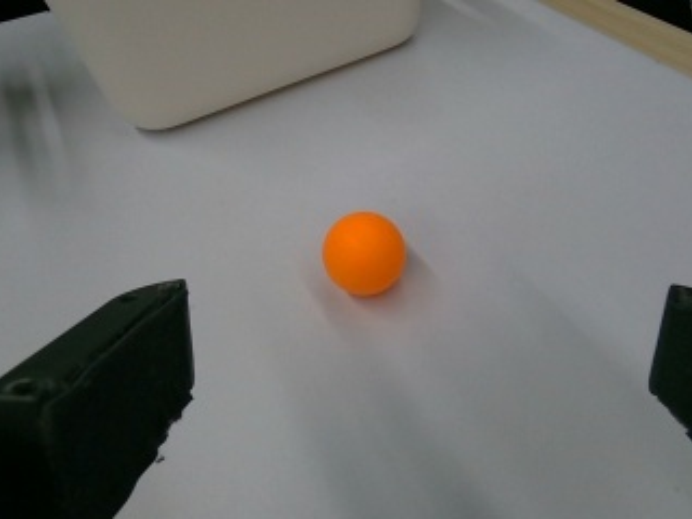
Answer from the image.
Does the bin located at (243, 44) sit beyond the 20cm mark from the camera? Return a boolean.
Answer:
true
Does the ball located at (364, 254) sit beyond the 10cm mark from the camera? Return a boolean.
Answer:
true
Does the spot at (61, 187) sit beyond the 60cm mark from the camera? Return a boolean.
Answer:
false
Does the spot at (221, 245) sit beyond the 50cm mark from the camera? Return a boolean.
Answer:
false
Does the spot at (643, 200) sit beyond the 10cm mark from the camera? Return a boolean.
Answer:
true
